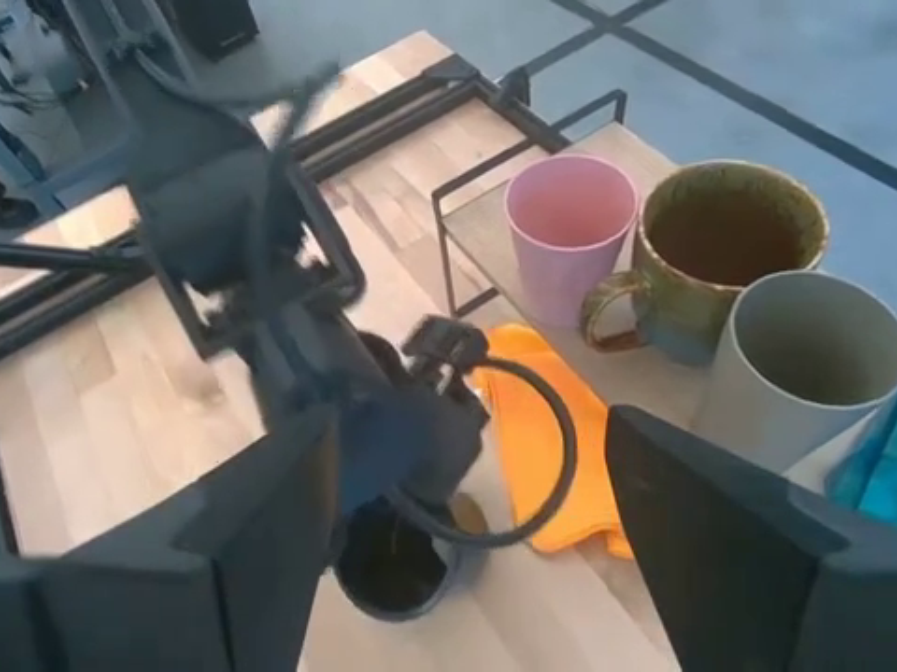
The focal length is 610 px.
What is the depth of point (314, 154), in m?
0.811
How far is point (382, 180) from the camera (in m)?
0.782
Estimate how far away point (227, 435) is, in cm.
61.1
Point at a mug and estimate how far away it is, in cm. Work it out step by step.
Location: (733, 226)
Endpoints: (597, 350), (789, 178)
Apparent size = sqrt((789 - 597)**2 + (350 - 178)**2) = 258 px
Physical size ~ 15.2 cm
Depth = focal length * physical size / apparent size = 610 * 15.2 / 258 = 35.9 cm
